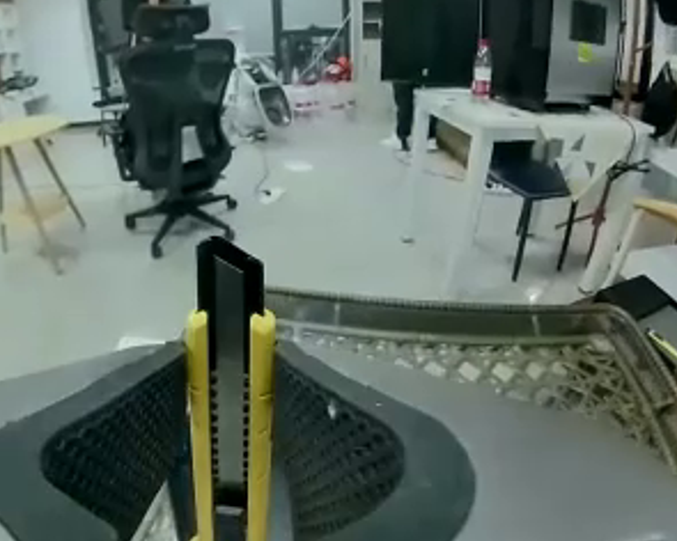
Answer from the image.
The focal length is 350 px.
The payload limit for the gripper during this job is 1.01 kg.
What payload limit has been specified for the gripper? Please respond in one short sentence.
The specified payload limit is 1.01 kg.
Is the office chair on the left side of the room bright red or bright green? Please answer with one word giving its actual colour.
Black
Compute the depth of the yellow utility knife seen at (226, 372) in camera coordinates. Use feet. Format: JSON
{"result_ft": 0.4}
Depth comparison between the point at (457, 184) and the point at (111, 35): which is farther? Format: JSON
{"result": "point at (111, 35)"}
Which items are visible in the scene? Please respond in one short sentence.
The scene contains a utility knife, a basket, an office chair, tables, a bottle and a monitor.
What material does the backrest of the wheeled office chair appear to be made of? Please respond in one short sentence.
The backrest appears to be made of mesh fabric.
